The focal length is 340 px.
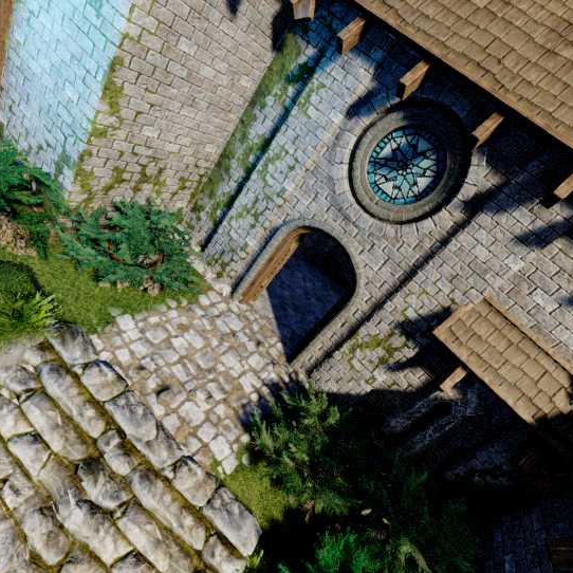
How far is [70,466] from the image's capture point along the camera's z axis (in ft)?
15.3

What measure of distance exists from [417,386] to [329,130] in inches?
199

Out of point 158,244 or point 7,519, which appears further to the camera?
point 158,244

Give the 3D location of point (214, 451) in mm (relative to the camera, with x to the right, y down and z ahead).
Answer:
(-1157, 2632, 5351)

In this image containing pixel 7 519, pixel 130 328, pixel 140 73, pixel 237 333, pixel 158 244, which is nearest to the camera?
pixel 7 519

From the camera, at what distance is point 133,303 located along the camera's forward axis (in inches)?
254

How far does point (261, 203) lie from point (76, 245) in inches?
139

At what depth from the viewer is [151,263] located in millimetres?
6354

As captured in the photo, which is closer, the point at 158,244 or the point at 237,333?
the point at 158,244

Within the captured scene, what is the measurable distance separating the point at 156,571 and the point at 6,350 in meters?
3.68

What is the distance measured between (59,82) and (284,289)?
6727mm

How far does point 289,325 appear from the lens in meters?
8.71

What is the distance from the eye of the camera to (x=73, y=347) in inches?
209

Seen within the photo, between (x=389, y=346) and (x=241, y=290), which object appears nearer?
(x=389, y=346)

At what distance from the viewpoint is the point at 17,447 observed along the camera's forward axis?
450 cm

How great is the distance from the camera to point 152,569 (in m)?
4.42

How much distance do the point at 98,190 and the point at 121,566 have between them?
19.1ft

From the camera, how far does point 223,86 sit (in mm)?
6459

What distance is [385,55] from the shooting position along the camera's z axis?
5.63 meters

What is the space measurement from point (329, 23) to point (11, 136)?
6332 mm

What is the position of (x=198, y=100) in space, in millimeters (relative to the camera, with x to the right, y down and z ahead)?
(-1654, -3460, 6298)

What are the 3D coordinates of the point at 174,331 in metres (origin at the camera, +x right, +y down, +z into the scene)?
(-2.18, 0.88, 6.54)

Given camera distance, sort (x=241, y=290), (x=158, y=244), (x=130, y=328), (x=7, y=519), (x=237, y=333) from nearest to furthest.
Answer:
(x=7, y=519)
(x=130, y=328)
(x=158, y=244)
(x=237, y=333)
(x=241, y=290)
